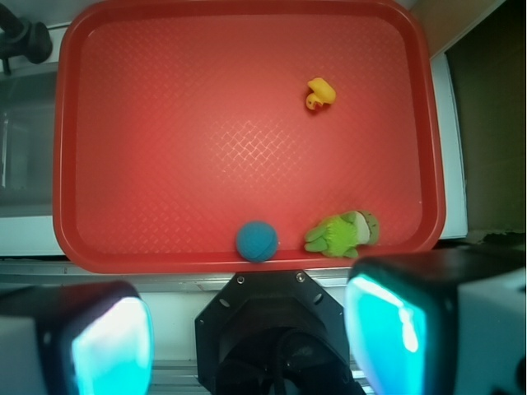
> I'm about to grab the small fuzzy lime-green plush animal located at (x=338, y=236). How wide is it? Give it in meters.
0.040 m
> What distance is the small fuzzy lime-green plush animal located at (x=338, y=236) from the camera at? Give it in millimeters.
258 mm
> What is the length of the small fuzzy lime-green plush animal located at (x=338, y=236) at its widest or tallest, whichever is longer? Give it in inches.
2.8 in
